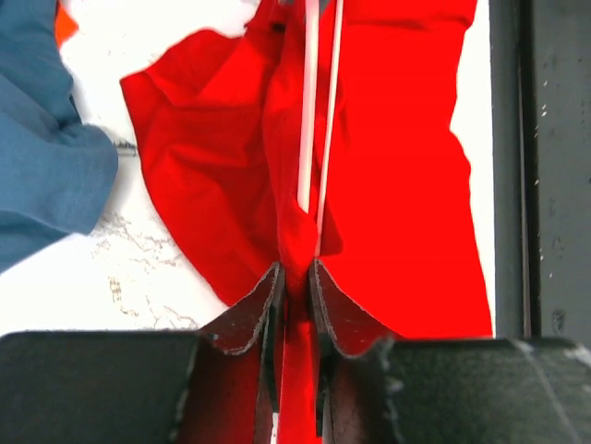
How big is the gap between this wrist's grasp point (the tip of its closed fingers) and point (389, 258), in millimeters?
118

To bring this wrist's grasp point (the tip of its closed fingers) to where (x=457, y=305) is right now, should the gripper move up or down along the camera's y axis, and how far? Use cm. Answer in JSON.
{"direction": "down", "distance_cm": 3.8}

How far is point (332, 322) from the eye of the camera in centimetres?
8.5

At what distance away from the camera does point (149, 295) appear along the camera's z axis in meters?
0.282

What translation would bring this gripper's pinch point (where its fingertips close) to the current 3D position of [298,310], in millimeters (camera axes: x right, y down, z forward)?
(1, 13, -16)

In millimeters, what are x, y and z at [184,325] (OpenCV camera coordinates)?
(-91, 79, 280)

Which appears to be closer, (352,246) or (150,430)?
(150,430)

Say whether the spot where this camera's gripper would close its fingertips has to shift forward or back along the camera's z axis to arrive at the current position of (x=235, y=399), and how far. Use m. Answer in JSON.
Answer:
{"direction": "back", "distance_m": 0.096}

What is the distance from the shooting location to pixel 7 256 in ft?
0.912

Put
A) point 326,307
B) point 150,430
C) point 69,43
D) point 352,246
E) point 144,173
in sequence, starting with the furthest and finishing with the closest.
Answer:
point 69,43, point 144,173, point 352,246, point 326,307, point 150,430

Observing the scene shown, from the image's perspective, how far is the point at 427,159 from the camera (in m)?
0.261

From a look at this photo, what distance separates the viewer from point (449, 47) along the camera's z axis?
10.96 inches

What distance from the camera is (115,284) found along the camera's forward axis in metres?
0.283

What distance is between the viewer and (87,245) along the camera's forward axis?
0.286 meters

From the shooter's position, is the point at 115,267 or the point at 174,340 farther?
the point at 115,267

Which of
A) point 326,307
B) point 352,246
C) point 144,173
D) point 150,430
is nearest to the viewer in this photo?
point 150,430

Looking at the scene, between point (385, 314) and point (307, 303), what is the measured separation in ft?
0.419

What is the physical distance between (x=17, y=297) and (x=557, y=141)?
451mm

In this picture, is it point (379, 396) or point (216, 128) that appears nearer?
point (379, 396)

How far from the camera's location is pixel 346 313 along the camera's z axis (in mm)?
90

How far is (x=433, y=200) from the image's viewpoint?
0.260 metres

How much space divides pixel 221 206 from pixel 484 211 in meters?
0.207

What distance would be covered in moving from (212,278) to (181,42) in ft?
0.589

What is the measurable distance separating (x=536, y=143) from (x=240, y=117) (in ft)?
0.784

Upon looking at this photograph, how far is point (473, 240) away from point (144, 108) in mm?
269

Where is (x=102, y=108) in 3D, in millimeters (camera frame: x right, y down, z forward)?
(-164, -95, 296)

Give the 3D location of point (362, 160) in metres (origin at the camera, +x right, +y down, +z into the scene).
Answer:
(0.044, -0.045, 0.257)
